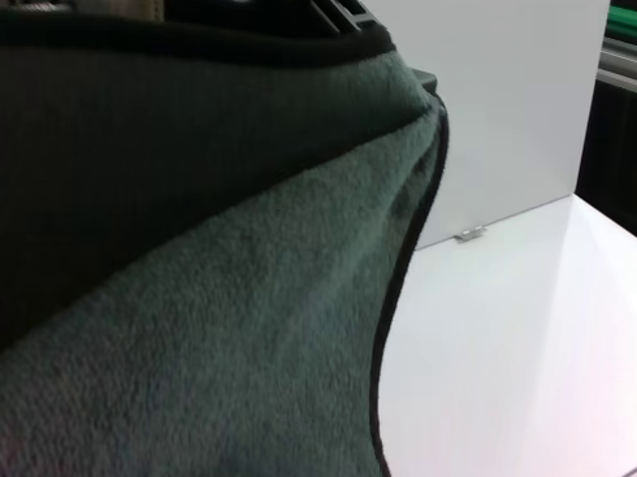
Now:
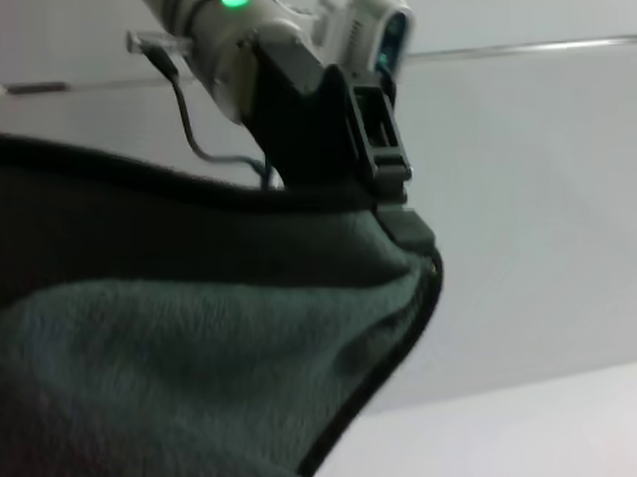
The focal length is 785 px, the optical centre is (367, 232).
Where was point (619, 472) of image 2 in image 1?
[430, 344]
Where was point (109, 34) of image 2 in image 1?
out of view
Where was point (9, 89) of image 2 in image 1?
out of view
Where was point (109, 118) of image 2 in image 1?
out of view
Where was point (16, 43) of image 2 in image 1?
out of view
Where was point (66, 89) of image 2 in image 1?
out of view
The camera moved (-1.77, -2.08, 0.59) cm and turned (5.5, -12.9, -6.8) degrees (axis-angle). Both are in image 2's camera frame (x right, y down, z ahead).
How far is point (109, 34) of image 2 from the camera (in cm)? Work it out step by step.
Same point in image 1: out of view, so can't triangulate
Depth by eye ≈ 59.7 cm
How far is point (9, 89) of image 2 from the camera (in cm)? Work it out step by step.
Same point in image 1: out of view, so can't triangulate
Depth by eye ≈ 59.3 cm
